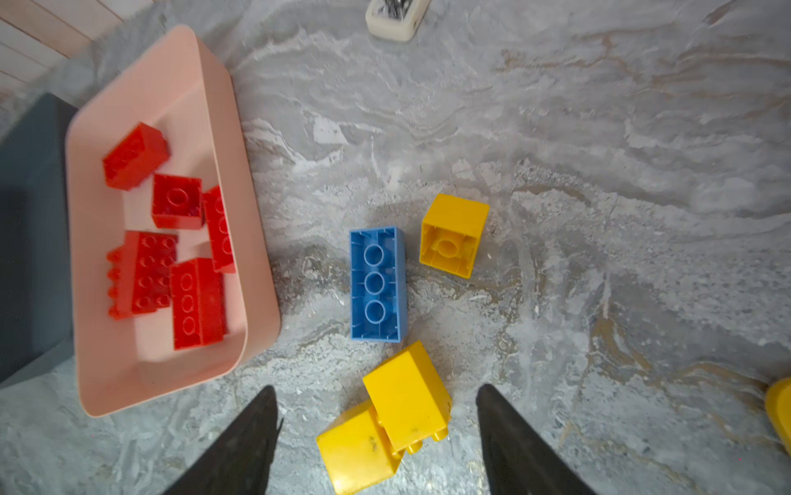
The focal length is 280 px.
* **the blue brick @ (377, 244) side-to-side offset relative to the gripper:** 0.3 cm to the right
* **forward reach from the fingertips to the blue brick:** 9.1 cm
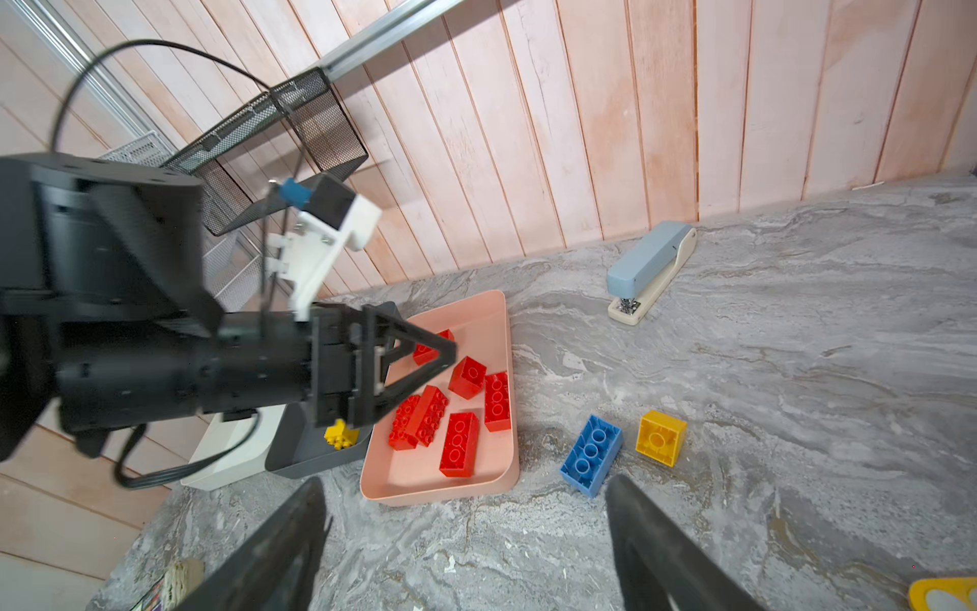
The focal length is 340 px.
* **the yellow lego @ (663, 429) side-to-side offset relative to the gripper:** 18.2 cm to the right
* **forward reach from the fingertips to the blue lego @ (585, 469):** 16.0 cm
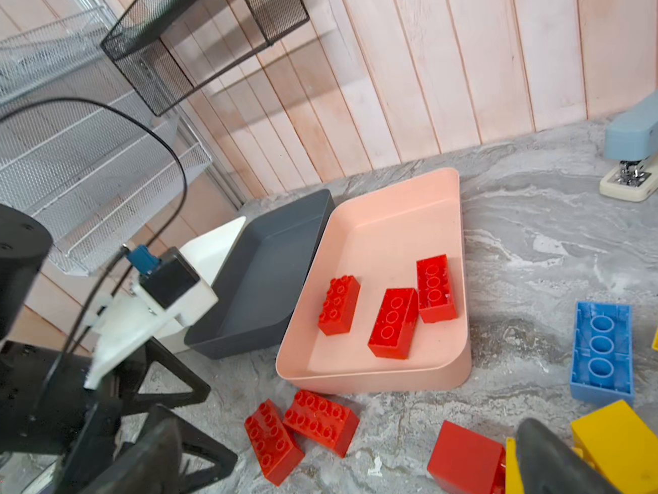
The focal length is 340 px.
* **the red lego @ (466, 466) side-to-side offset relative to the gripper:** 7.4 cm to the right
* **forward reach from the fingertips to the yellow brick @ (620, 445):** 5.1 cm
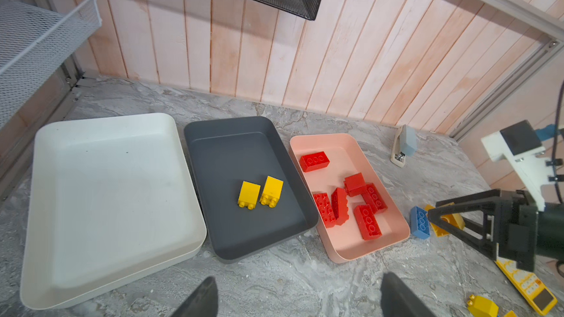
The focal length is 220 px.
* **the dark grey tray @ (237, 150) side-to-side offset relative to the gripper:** 13.0 cm to the left
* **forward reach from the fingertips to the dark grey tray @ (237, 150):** 37.7 cm
